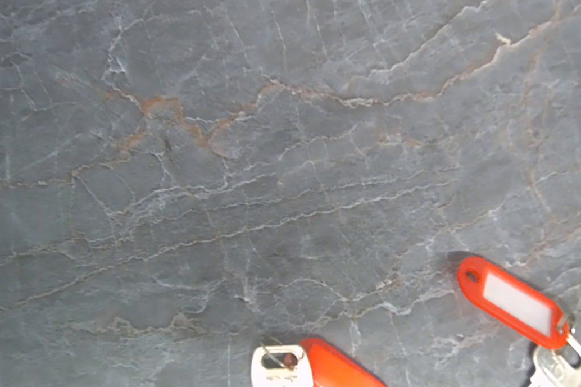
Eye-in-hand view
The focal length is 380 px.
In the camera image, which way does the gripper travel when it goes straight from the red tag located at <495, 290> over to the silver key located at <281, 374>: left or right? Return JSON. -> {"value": "left"}
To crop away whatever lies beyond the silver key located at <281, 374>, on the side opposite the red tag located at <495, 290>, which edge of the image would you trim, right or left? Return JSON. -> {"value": "left"}
